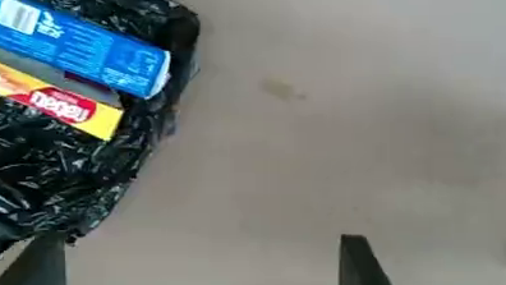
To line the gripper up with the blue pack at <40, 32> in its own frame, it must move 58 millimeters up.
Measured sideways from the fingers, the position of the blue pack at <40, 32> is 184 millimeters left.
Moving straight along its axis, the tool tip reaches the level of the blue pack at <40, 32> after 335 millimeters.
